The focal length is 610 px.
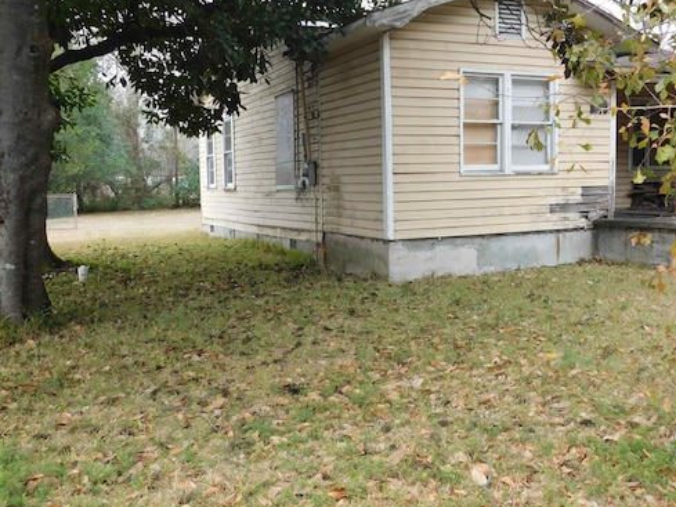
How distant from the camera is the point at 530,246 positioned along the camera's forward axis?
9.78 metres

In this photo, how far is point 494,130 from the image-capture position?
9.42m

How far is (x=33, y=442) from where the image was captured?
155 inches

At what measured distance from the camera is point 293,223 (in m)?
11.7

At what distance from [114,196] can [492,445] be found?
2873 cm

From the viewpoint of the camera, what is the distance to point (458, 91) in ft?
29.4

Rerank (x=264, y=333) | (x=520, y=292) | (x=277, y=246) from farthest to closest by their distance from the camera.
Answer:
(x=277, y=246) > (x=520, y=292) > (x=264, y=333)

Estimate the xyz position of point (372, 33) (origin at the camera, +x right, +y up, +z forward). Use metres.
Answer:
(0.50, 3.13, 8.55)

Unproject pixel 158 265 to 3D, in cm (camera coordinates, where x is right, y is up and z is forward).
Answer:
(-327, -22, 1122)

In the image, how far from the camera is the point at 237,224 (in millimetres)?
14957

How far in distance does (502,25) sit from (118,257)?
28.3ft

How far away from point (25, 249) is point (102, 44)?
476 centimetres

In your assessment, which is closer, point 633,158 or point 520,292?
point 520,292

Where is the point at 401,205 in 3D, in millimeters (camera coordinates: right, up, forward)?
(929, 706, 8773)

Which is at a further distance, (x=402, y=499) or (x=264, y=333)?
(x=264, y=333)

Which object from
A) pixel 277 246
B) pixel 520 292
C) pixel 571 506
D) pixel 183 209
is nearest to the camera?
pixel 571 506

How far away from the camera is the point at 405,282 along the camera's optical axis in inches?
344

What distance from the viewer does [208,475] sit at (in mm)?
3466

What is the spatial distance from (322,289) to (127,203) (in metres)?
23.5

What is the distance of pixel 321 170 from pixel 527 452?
761cm

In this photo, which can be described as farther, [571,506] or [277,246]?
[277,246]

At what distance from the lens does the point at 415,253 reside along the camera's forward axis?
895 centimetres

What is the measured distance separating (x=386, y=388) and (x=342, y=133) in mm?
5961
